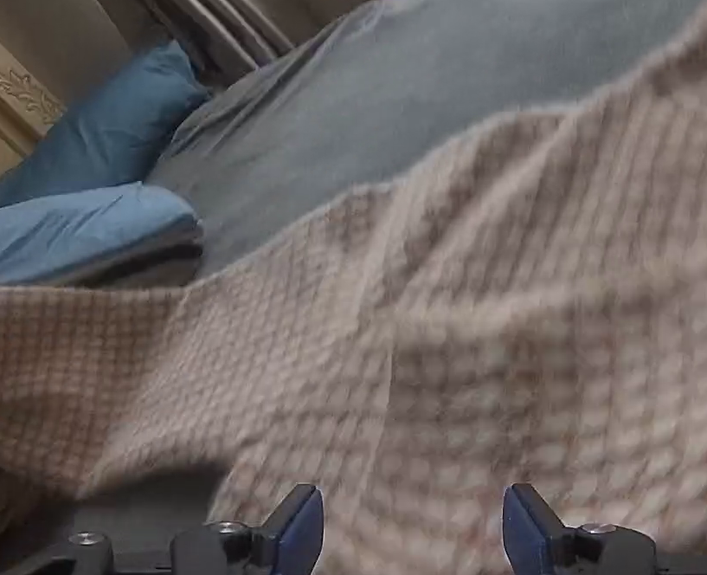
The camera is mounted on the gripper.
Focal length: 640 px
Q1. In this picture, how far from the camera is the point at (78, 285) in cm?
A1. 49

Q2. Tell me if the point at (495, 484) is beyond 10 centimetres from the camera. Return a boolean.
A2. True

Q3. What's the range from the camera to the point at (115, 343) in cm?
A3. 46

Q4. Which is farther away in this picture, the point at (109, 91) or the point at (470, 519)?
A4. point at (109, 91)

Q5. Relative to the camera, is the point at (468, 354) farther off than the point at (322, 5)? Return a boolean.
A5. False

